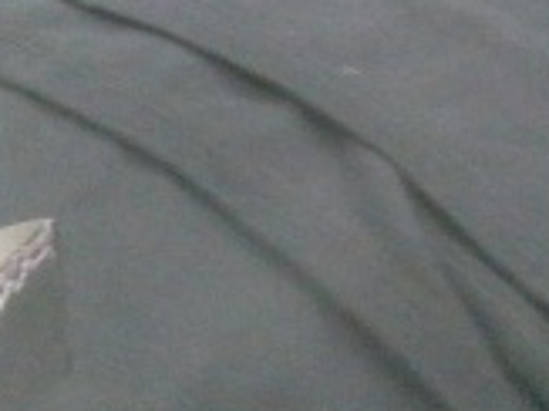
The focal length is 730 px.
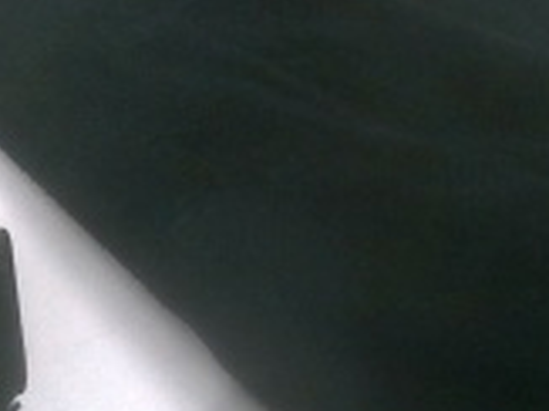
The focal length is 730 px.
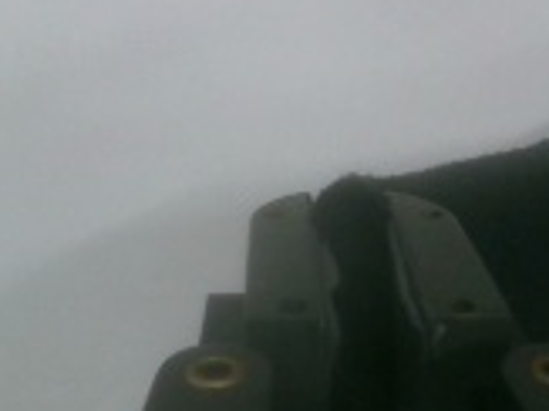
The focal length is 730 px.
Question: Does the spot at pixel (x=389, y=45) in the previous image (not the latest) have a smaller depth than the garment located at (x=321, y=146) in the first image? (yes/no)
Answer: no

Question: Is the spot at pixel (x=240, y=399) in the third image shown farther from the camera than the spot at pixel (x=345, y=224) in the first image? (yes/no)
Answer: no

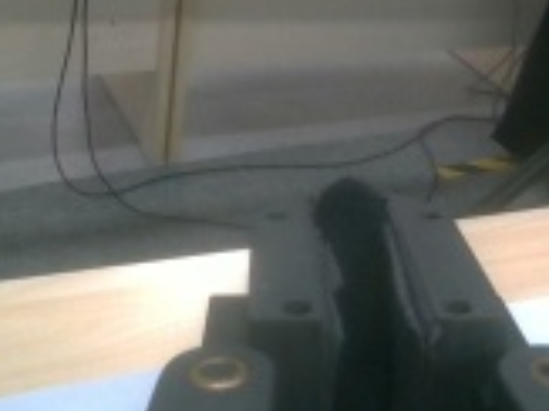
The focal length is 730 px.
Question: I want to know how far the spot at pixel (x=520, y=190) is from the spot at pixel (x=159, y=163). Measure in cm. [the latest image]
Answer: 81.6 cm

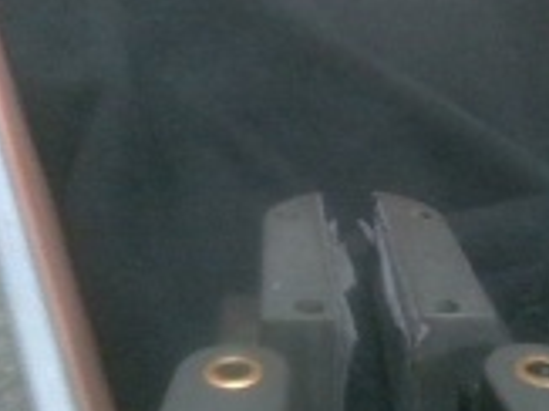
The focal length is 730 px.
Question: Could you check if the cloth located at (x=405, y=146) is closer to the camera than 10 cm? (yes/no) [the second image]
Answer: no

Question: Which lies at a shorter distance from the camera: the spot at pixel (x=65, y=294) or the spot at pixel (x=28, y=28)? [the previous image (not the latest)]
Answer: the spot at pixel (x=65, y=294)

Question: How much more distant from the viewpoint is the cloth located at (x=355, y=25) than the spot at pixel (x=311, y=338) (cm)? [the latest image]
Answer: 12.8 cm

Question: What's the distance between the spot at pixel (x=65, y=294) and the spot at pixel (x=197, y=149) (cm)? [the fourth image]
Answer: 132.9 cm

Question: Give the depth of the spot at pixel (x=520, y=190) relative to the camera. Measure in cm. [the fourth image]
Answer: 164.5 cm

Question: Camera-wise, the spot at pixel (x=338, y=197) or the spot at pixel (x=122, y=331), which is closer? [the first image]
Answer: the spot at pixel (x=122, y=331)

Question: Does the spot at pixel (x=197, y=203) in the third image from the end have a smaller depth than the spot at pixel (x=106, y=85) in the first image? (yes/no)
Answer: yes

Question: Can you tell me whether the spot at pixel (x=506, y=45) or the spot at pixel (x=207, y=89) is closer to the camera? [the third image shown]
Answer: the spot at pixel (x=207, y=89)

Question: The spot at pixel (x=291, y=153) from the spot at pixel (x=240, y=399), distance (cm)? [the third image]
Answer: 9.6 cm

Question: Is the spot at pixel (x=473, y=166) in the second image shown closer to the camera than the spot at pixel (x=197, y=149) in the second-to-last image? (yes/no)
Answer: yes

